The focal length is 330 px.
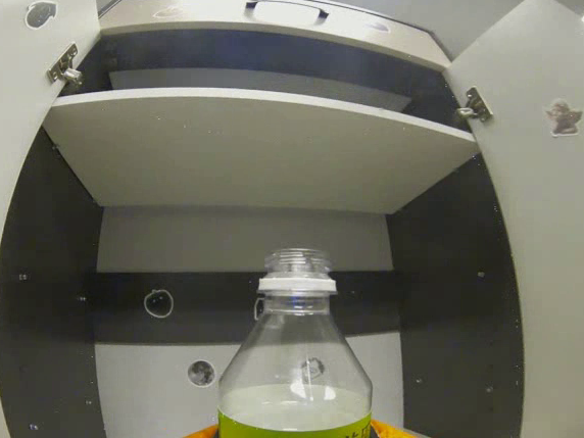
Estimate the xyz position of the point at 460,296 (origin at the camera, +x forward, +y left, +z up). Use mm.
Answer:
(367, -213, -103)

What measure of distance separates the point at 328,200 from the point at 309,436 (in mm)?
429

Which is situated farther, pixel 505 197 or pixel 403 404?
pixel 403 404

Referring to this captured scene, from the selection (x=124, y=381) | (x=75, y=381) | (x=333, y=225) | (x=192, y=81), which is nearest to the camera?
(x=75, y=381)

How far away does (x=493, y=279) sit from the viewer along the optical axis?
31.5 centimetres

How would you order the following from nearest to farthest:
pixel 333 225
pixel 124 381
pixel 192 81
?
pixel 124 381 → pixel 192 81 → pixel 333 225

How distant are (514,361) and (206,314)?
0.39 meters

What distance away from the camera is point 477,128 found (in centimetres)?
34.6

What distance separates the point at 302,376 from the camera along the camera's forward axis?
10.1cm

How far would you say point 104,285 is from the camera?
40.0 cm

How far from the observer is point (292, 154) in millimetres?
376

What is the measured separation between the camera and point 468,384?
31.8cm

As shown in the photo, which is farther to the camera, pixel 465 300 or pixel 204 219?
pixel 204 219

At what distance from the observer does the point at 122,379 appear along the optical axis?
0.36 m

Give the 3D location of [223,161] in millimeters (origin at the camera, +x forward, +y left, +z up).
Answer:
(377, 80, 78)

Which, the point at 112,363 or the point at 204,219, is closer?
the point at 112,363

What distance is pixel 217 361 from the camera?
403 millimetres

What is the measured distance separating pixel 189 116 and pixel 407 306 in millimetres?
428

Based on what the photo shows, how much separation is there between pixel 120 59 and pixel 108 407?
1.771 feet

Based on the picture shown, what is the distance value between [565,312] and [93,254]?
22.04 inches

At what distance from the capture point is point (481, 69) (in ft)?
1.07

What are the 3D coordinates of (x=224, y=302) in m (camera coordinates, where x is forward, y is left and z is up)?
(0.435, 0.095, -0.128)

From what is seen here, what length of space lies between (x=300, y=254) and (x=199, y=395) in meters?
0.38
